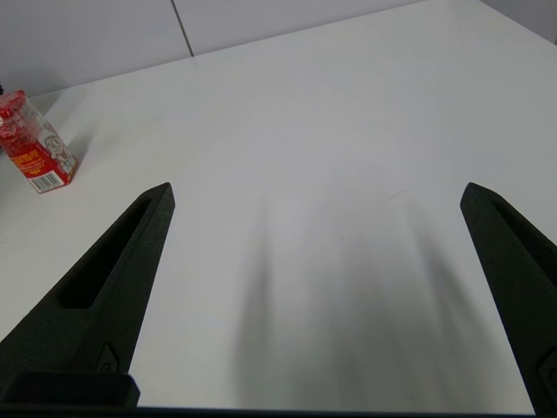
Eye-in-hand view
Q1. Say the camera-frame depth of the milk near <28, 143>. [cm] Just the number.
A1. 34.2

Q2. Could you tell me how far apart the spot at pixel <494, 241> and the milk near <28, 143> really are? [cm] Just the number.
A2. 38.0

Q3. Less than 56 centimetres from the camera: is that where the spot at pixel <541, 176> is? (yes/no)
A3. Yes

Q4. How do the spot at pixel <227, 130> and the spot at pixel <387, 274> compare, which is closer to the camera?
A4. spot at pixel <387, 274>

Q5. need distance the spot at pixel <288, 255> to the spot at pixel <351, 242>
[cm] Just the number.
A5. 4.4

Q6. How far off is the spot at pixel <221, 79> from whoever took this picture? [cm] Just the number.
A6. 49.9

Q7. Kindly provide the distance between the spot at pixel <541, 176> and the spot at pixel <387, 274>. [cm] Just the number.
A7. 14.1

